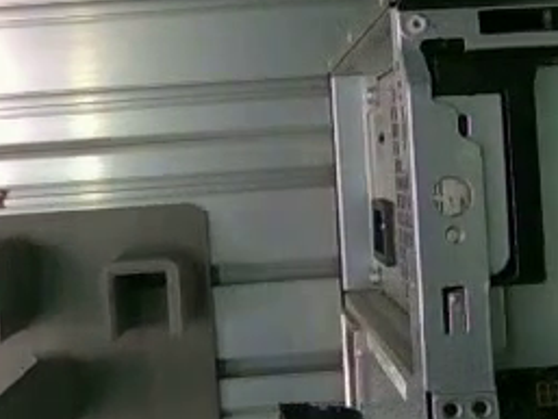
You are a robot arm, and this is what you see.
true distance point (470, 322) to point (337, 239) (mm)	171
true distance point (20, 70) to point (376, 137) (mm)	157
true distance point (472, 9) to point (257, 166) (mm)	179
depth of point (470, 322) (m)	0.20
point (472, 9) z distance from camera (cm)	21
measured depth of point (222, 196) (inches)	15
